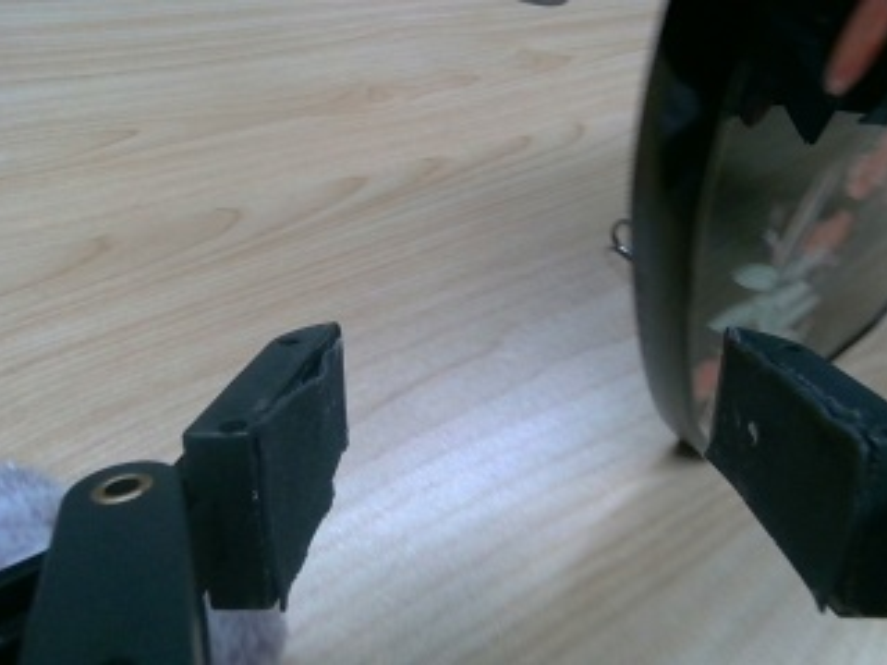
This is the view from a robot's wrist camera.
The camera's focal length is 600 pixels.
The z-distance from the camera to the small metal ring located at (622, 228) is twenty-four centimetres.
